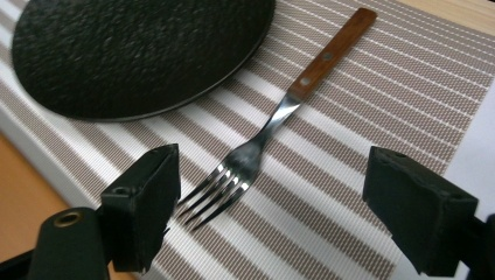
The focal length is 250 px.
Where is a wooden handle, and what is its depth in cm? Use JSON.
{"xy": [308, 81], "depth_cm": 17.2}
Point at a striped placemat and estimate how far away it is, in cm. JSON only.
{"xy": [397, 99], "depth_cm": 17.2}
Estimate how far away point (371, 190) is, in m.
0.09
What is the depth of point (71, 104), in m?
0.17
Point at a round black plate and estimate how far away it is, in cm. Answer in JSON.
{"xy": [117, 60], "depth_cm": 20.0}
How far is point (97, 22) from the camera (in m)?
0.22
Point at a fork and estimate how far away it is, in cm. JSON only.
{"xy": [231, 179], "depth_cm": 16.1}
